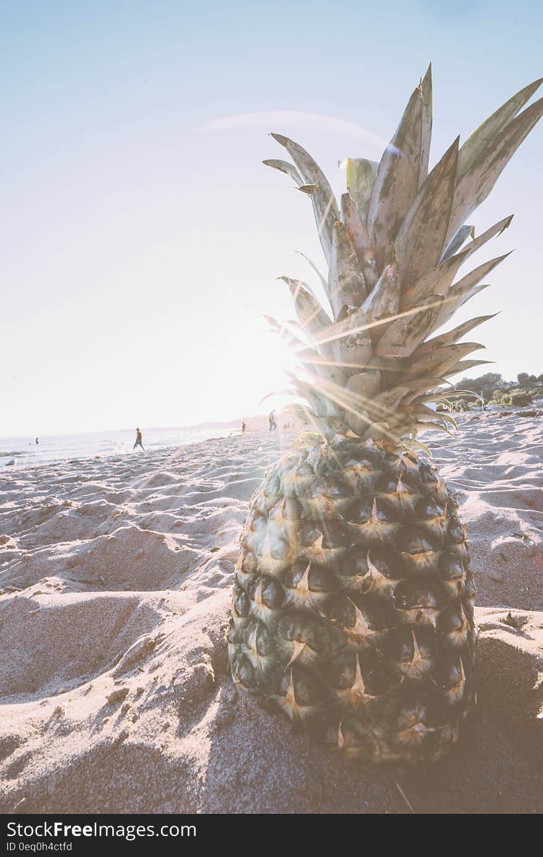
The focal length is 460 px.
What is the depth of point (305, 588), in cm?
18.7
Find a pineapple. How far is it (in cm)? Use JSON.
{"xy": [367, 465], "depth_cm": 20.1}
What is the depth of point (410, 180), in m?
0.217
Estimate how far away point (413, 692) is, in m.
0.180
